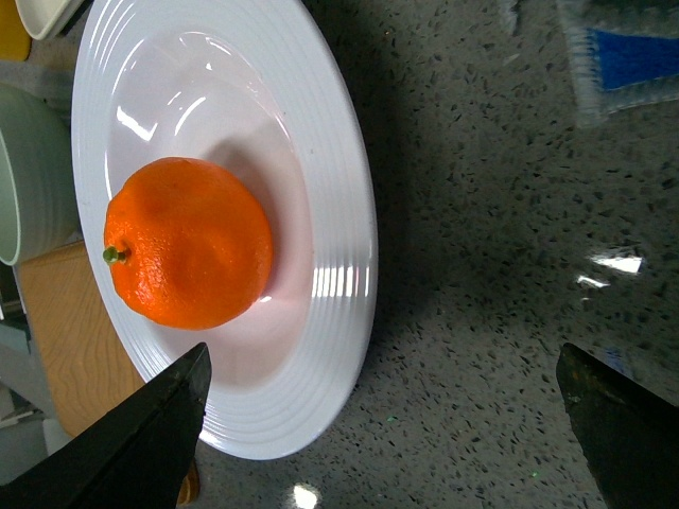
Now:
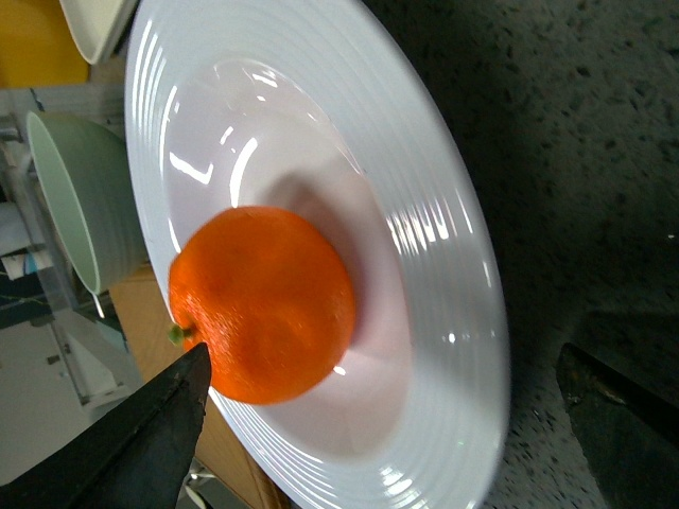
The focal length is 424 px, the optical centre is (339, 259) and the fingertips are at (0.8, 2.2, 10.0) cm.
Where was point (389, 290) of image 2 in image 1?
[302, 241]
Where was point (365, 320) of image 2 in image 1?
[279, 268]
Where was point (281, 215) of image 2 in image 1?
[215, 167]
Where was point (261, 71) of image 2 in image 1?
[214, 44]
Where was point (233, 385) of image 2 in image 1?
[161, 298]
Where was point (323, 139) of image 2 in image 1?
[259, 109]
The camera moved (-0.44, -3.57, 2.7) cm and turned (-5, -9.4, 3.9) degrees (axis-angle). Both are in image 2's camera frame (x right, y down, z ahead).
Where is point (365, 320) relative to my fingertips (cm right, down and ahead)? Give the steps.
In image 1: (279, 268)
Lens distortion: small
Corrected for the turn = (279, 268) rotated by (5, 9.4, -3.9) degrees = (348, 233)
Shift in y = 233 − 320 = -87 px
Pixels from centre = 233 − 259 = -26 px
Depth = (focal length × move down − pixels from centre × move ahead) / shift = (424 × (-3.57) − (-26) × 2.7) / (-87) = (-1513.68 − (-70.2)) / (-87) = -1443.48 / (-87) = 16.6 cm
Right of the camera = (x − centre x) × depth / focal length = (365 − 339) × 16.6 / 424 = 1.0 cm
Down from the camera = (y − centre y) × depth / focal length = (320 − 259) × 16.6 / 424 = 2.4 cm
From the fingertips = (right, down, depth) − fingertips = (1.0, 2.4, 16.6) − (0.8, 2.2, 10.0) = (0.2, 0.2, 6.6) cm
If I closed now, would that point be between the fingertips? no
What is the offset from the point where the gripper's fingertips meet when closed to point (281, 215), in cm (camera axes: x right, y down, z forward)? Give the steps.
In image 1: (215, 167)
Lens distortion: small
Corrected for the turn = (215, 167) rotated by (5, 9.4, -3.9) degrees = (279, 138)
Shift in y = 138 − 215 = -77 px
Pixels from centre = 138 − 259 = -121 px
Depth = (focal length × move down − pixels from centre × move ahead) / shift = (424 × (-3.57) − (-121) × 2.7) / (-77) = (-1513.68 − (-326.7)) / (-77) = -1186.98 / (-77) = 15.4 cm
Right of the camera = (x − centre x) × depth / focal length = (281 − 339) × 15.4 / 424 = -2.1 cm
Down from the camera = (y − centre y) × depth / focal length = (215 − 259) × 15.4 / 424 = -1.6 cm
From the fingertips = (right, down, depth) − fingertips = (-2.1, -1.6, 15.4) − (0.8, 2.2, 10.0) = (-2.9, -3.8, 5.4) cm
If I closed now, would that point be between the fingertips? no
